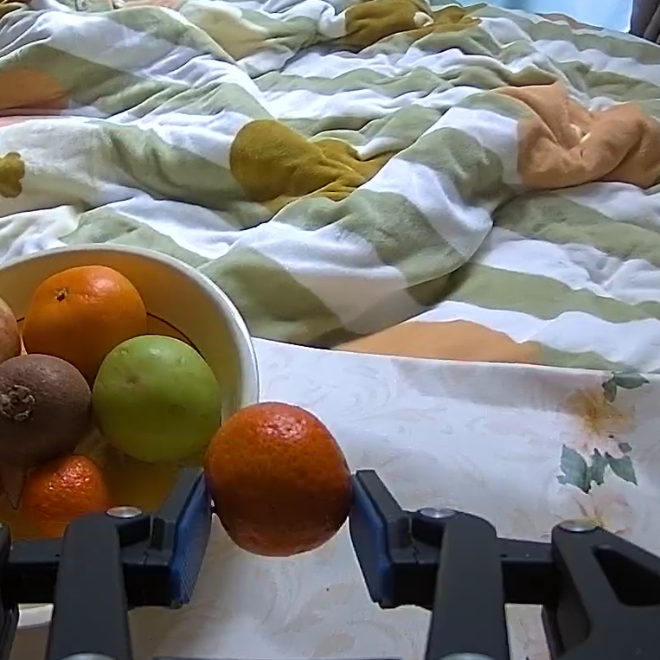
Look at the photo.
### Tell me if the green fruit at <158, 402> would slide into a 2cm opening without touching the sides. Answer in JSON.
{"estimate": false}

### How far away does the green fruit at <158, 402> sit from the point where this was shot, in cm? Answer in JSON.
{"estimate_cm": 23}

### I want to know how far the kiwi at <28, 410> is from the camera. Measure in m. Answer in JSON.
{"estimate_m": 0.22}

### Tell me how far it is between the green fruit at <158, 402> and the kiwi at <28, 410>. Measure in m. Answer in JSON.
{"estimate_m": 0.05}

